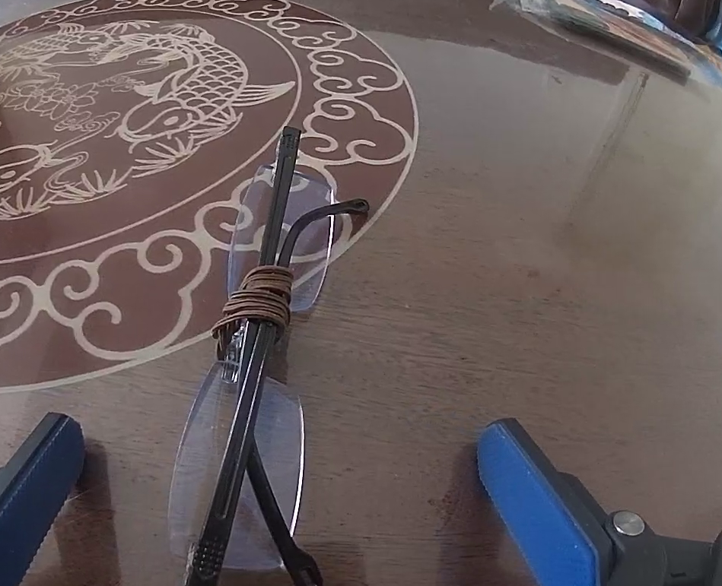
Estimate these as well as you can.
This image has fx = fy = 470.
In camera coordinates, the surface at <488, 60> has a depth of 0.260 m.
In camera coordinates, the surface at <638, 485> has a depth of 0.118 m.
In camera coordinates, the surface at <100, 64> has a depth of 0.209 m.
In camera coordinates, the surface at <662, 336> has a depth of 0.153 m.
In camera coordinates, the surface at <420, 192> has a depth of 0.174 m.
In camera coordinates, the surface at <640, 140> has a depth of 0.238 m.
